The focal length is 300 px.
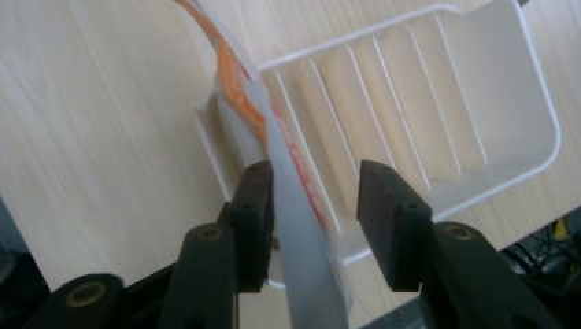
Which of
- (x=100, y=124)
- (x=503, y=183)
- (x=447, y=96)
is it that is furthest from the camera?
(x=100, y=124)

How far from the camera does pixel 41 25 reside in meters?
0.241

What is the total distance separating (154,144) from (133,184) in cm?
3.8

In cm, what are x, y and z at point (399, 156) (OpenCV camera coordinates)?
(9.2, -0.6, 24.9)

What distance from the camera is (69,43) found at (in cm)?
24.4

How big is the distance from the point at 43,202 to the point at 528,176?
36.7cm

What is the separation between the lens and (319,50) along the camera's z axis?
261mm

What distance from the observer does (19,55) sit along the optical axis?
0.238 m

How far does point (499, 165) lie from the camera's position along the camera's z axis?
220 millimetres

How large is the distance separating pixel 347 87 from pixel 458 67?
0.092 metres

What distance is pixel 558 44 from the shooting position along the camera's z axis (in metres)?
0.315

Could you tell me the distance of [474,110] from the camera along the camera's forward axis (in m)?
0.245

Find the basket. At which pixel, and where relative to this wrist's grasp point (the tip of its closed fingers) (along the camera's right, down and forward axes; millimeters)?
(480, 124), offset (149, -40, 133)

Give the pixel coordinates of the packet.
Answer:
(291, 206)

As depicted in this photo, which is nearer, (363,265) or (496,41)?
(496,41)

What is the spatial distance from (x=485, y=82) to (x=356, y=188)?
5.24 inches

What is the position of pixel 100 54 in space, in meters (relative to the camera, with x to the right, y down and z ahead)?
(-0.158, -0.092, 0.247)

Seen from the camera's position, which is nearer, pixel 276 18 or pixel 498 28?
pixel 498 28

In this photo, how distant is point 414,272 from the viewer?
0.075m
